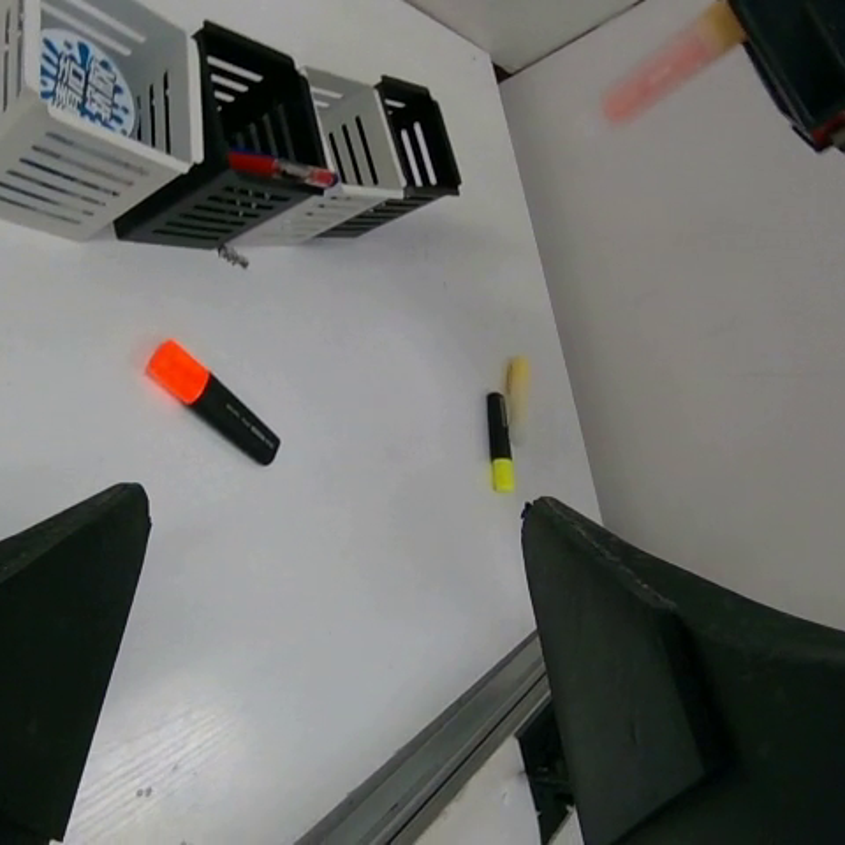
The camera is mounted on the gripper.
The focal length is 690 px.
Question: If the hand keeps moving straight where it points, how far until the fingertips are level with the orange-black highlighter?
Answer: 205mm

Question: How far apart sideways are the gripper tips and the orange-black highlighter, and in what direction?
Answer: 106mm left

